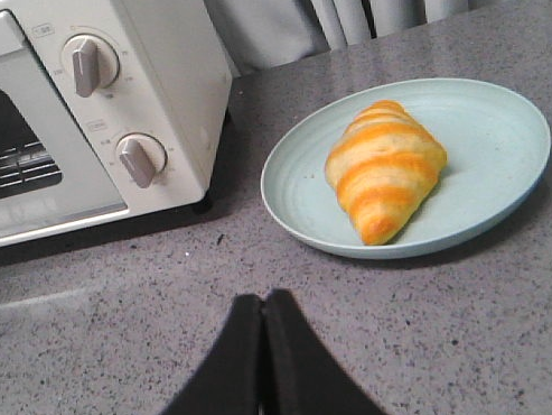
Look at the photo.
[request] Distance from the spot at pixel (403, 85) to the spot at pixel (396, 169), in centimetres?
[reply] roughly 13.8 cm
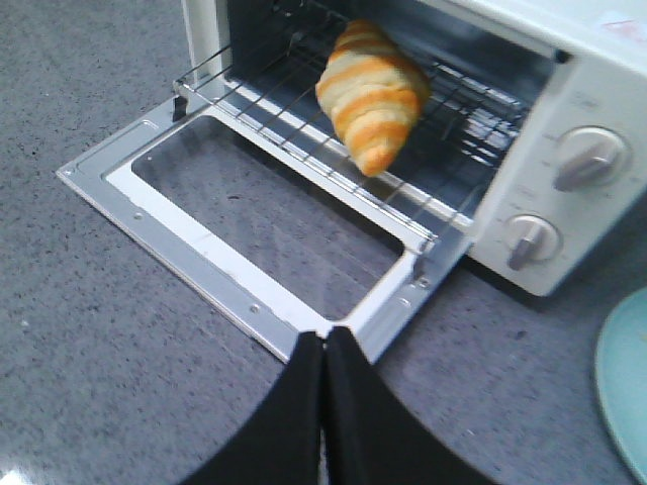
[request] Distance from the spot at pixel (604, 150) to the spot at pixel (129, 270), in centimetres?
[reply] roughly 32.4 cm
